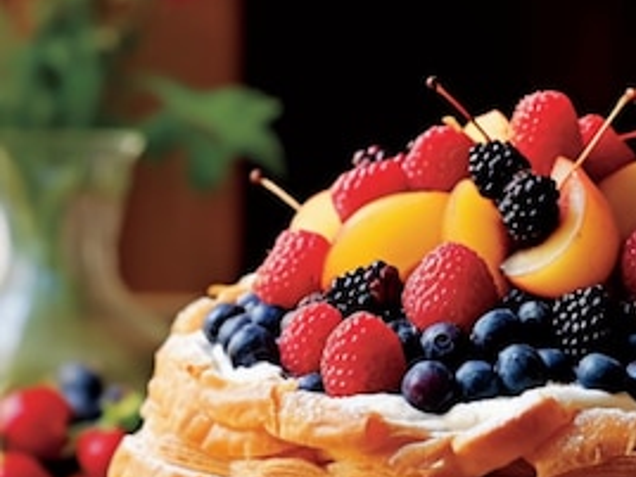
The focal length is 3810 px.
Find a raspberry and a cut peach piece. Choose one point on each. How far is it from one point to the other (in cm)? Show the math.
Raspberry: pixel (449, 288), depth ≈ 104.4 cm
Cut peach piece: pixel (570, 240), depth ≈ 106.0 cm
Difference across the image ≈ 3.6 cm
Depth difference = 106.0 − 104.4 = 1.6 cm
Distance = √(difference across the image² + depth difference²) = √(3.6² + 1.6²) = 3.9 cm
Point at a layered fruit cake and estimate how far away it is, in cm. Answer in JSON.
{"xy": [518, 414], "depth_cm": 101.2}
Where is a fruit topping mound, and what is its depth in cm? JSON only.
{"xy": [516, 271], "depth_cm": 106.4}
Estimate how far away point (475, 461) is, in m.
1.02
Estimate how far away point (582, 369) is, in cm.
103.2
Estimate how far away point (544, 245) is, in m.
1.06
